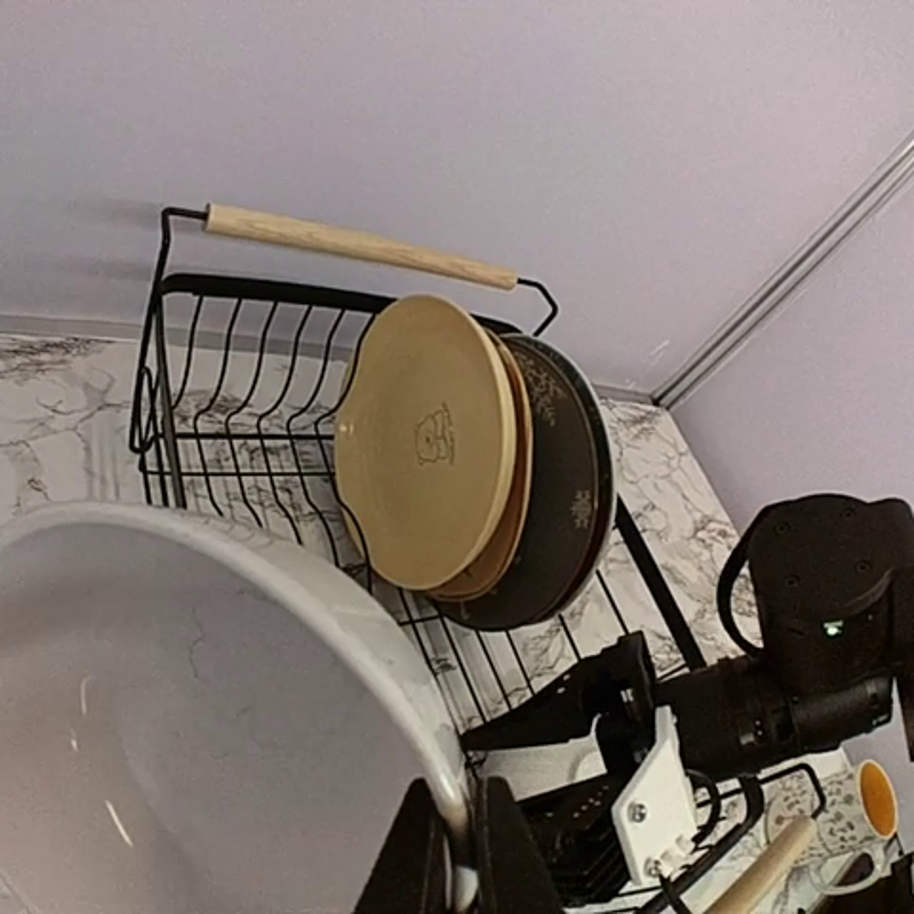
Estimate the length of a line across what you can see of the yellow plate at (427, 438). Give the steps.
Actual size: about 19.3 cm
Opposite edges: (425, 296), (425, 589)
Size in pixels = 589 - 296 = 293 px
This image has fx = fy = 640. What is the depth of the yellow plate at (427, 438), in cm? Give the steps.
Distance = focal length * actual size / size in pixels = 640 * 19.3 / 293 = 42.2 cm
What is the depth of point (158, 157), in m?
0.414
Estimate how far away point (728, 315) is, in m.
0.879
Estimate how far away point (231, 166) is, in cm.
44.7
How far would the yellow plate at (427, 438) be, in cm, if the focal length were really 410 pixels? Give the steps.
Distance = focal length * actual size / size in pixels = 410 * 19.3 / 293 = 27.0 cm
